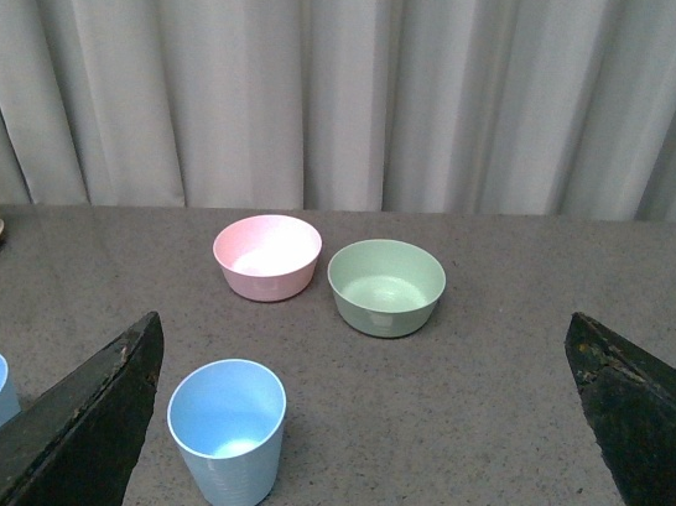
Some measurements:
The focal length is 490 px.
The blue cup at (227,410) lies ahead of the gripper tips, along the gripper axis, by 172 mm.
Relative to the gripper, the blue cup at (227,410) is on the left.
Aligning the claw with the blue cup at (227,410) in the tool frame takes 74 mm left and 244 mm down.
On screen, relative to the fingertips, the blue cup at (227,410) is lower.
